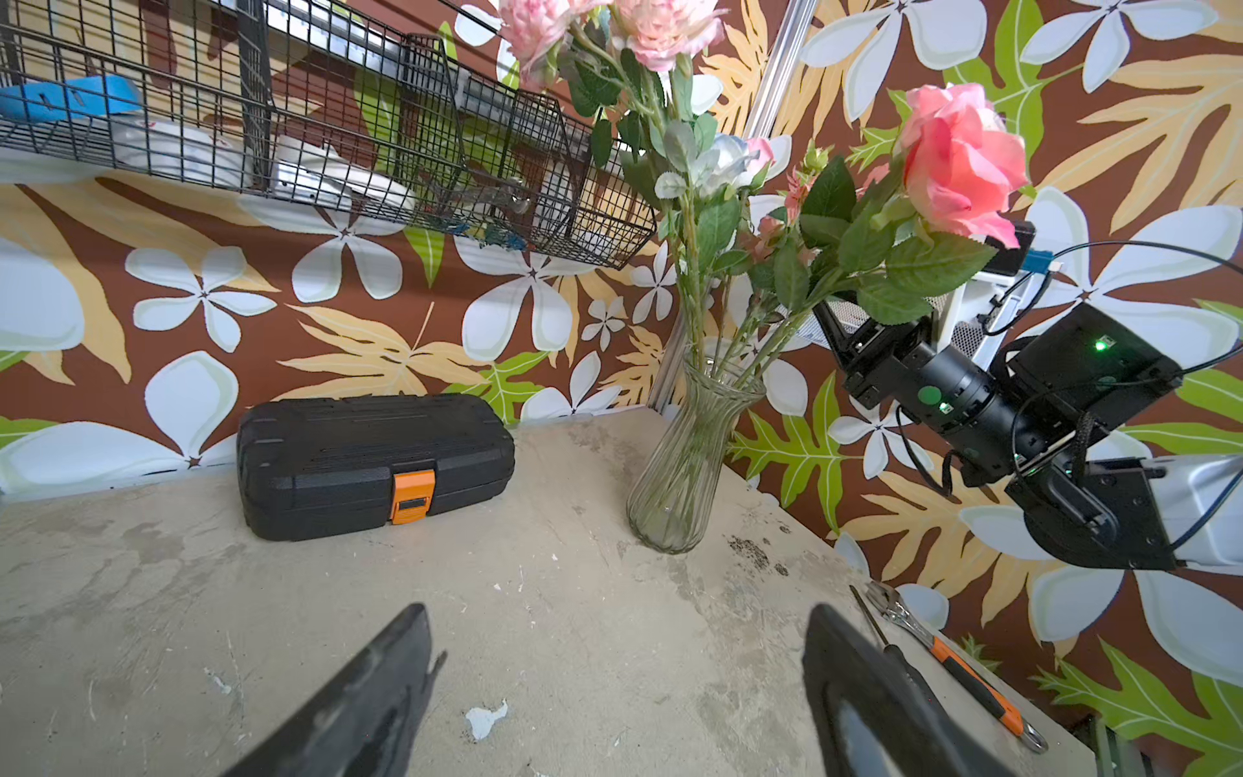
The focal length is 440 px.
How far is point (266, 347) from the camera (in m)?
0.44
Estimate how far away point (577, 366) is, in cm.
75.7
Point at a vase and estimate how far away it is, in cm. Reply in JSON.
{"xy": [675, 489], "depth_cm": 50.5}
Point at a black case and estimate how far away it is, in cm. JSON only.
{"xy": [321, 451], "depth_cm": 39.3}
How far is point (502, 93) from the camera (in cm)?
44.4
